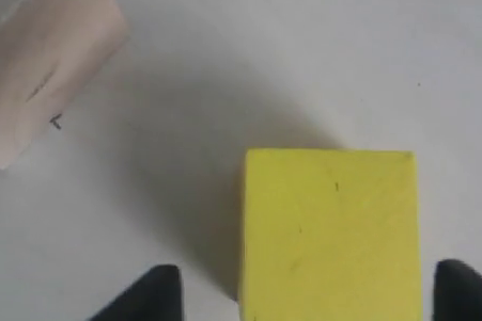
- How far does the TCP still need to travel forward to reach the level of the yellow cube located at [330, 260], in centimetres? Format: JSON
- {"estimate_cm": 5.0}
